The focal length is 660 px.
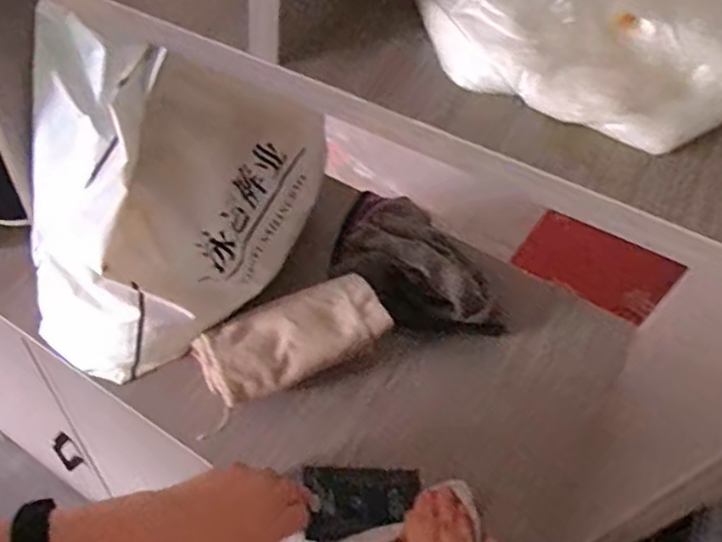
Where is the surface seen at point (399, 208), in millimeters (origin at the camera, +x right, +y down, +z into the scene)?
(38, -67, 721)

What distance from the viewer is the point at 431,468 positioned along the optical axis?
597 mm

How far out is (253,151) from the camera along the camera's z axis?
0.631m

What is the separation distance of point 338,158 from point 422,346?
1.351 metres

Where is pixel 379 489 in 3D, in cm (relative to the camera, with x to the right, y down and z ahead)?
(1.3, 18.3, 57.2)

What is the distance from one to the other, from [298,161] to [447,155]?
1.191 ft

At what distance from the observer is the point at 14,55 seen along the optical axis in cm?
48.6

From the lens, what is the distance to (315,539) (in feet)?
1.749

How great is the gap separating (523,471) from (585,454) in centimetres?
5.3

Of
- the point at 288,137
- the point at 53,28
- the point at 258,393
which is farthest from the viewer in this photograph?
the point at 288,137

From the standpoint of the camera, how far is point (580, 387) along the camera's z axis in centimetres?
64.5

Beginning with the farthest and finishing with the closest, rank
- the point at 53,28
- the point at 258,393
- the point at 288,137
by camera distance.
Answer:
1. the point at 288,137
2. the point at 258,393
3. the point at 53,28

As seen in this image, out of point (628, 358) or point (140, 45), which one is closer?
point (140, 45)

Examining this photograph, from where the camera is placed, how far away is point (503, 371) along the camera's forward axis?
2.144ft

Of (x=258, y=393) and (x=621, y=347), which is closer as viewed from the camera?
(x=258, y=393)

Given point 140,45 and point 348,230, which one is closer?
point 140,45

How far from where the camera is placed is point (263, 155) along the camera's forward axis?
0.636m

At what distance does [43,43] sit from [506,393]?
499 millimetres

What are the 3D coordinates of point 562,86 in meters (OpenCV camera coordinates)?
(0.082, -0.077, 0.291)

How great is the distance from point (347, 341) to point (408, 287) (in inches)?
4.05

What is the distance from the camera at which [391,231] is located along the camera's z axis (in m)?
0.701

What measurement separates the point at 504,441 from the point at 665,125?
388mm

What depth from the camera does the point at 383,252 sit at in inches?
26.56
